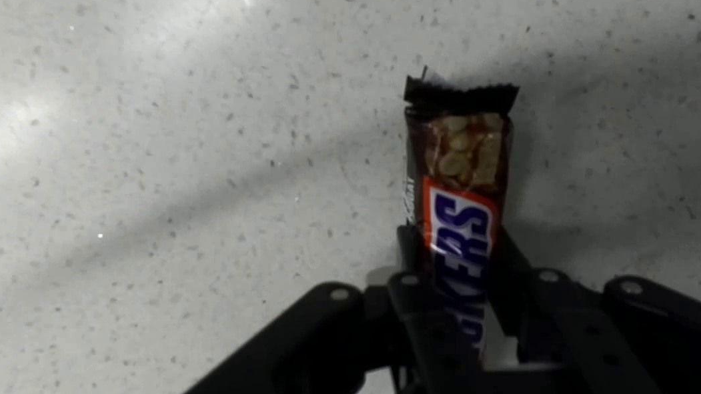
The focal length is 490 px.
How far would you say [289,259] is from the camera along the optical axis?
197 mm

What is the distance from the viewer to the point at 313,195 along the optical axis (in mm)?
190

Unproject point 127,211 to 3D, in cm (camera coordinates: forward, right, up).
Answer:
(19.7, -8.9, -0.6)

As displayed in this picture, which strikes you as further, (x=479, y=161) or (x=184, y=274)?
(x=184, y=274)

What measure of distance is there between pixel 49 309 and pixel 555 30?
0.23 m

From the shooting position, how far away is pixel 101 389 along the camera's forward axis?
22.1cm

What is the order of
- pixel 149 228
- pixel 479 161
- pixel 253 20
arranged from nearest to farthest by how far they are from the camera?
pixel 479 161, pixel 253 20, pixel 149 228

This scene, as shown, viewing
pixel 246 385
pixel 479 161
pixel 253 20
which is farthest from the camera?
pixel 253 20

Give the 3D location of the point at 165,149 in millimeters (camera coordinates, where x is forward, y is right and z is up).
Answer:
(190, -71, 18)

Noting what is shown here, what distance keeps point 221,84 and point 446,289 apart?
109mm

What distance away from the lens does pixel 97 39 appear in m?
0.18

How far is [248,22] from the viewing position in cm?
17.6

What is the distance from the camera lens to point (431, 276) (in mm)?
154

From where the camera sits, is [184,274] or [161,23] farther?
[184,274]

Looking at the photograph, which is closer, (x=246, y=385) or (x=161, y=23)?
(x=246, y=385)

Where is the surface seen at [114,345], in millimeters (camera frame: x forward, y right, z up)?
(214, -103, -65)

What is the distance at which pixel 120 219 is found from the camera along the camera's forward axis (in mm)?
199

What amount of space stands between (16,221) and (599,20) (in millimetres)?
234

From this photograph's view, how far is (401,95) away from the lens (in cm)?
17.8

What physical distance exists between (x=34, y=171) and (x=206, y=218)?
0.229ft

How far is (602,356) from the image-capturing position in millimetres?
88

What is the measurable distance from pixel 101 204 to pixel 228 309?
0.07 meters

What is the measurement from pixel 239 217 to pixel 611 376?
14.5cm
